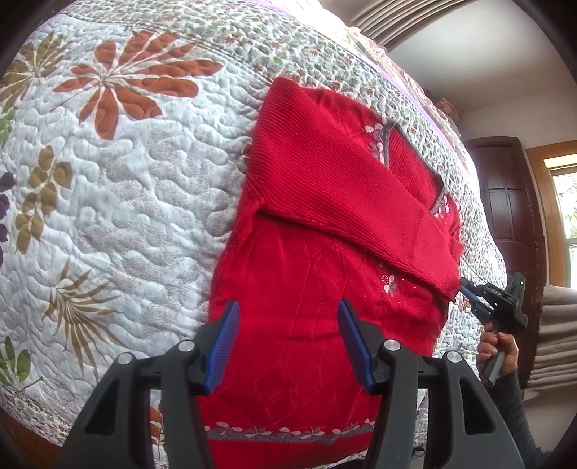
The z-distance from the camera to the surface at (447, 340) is 42.5 cm.
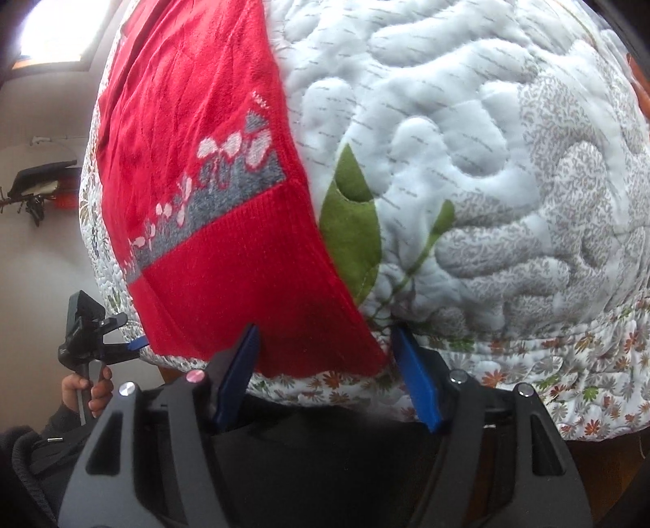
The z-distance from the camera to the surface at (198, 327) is 16.7 cm.
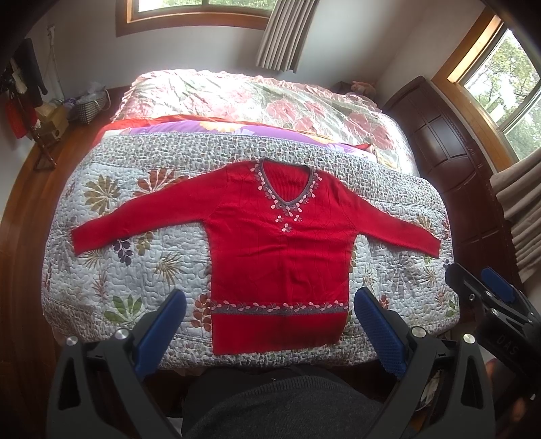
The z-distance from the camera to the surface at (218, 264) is 52.0 cm.
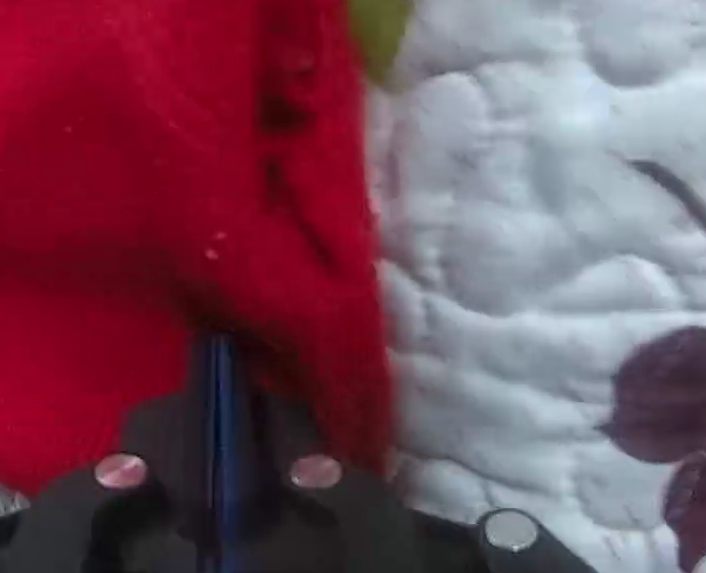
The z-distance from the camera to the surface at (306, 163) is 10.5 cm.
